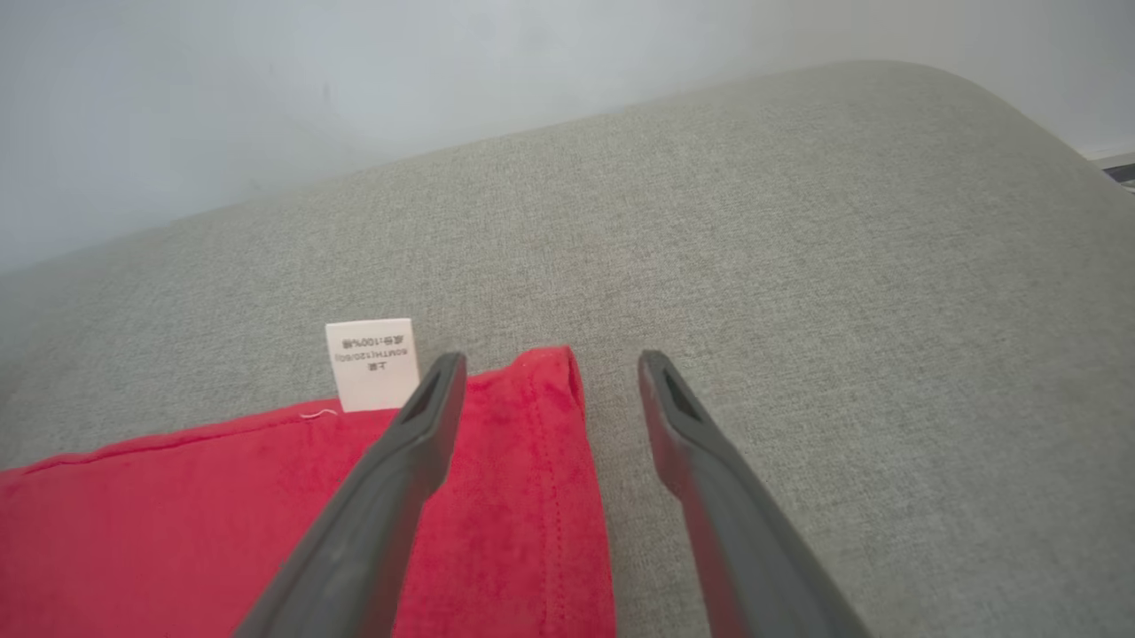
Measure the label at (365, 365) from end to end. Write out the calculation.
True size ≈ 2.4 cm
Endpoints: (332, 369), (416, 360)
Size in the image = √((416 − 332)² + (369 − 360)²) = 84 px
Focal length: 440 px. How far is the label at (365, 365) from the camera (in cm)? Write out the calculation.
Depth = focal length × true size ÷ size in the image = 440 × 2.4 ÷ 84 = 12.6 cm
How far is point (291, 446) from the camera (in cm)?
14.1
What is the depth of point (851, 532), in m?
0.112
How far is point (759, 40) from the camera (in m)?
0.367
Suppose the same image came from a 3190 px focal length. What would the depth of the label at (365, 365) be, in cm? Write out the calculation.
Depth = focal length × true size ÷ size in the image = 3190 × 2.4 ÷ 84 = 91.1 cm
